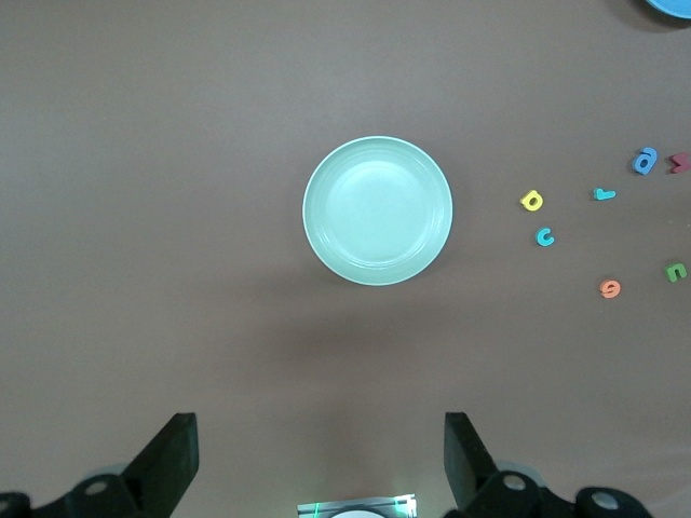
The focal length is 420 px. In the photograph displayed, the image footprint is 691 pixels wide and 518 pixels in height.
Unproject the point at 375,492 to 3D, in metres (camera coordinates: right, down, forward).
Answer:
(0.043, 0.371, 0.674)

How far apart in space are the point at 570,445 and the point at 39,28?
37.43 inches

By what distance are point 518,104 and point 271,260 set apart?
39.2 centimetres

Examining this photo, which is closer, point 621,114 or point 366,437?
point 621,114

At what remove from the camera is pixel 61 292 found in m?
0.60

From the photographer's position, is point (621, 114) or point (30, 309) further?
point (30, 309)

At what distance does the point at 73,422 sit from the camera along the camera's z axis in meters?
0.64

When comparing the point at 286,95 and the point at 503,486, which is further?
the point at 286,95

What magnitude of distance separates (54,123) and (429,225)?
51.7cm

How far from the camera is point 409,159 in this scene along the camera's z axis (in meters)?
0.55

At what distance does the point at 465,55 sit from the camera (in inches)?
20.94

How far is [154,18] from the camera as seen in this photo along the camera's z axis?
521mm

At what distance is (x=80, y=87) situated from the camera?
539 mm

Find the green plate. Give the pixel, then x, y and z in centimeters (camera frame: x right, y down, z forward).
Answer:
[377, 210], at (3.9, -7.2, 57.0)

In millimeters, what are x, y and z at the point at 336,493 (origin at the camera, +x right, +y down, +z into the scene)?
(-20, 373, 674)

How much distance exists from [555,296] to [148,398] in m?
0.63

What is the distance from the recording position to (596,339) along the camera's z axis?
2.025 ft

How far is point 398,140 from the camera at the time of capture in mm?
527
